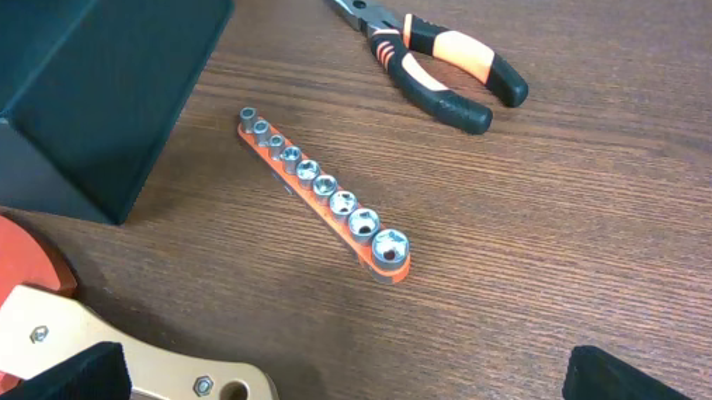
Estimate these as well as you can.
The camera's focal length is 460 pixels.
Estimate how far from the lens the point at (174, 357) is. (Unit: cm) 17.6 cm
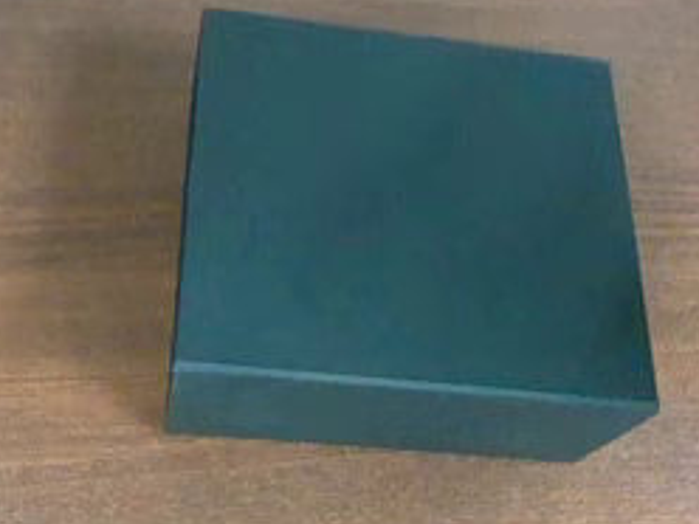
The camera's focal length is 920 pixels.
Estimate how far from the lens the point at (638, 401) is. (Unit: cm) 38.6 cm
